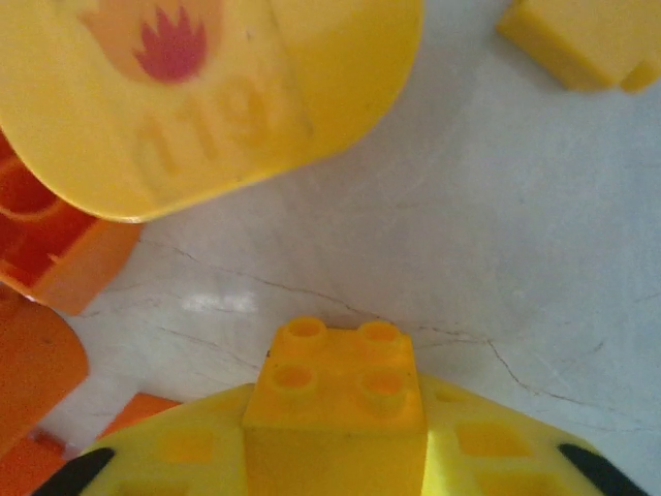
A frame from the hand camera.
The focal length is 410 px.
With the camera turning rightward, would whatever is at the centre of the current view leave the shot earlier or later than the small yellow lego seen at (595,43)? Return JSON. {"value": "earlier"}
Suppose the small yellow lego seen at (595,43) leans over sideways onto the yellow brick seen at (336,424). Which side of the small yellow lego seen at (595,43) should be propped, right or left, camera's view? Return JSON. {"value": "left"}
